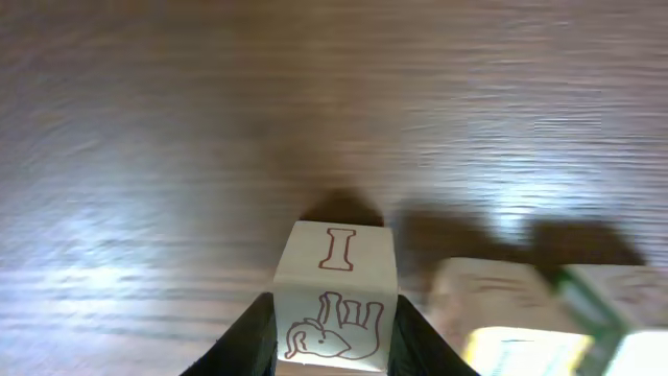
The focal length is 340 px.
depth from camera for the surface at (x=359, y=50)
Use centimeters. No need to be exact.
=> 9
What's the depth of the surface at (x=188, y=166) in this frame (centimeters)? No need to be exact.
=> 10
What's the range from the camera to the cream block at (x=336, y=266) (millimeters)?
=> 88
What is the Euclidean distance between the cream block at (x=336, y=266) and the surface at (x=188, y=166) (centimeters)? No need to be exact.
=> 5
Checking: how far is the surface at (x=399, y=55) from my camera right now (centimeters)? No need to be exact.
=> 9
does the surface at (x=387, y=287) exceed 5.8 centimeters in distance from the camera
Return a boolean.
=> True
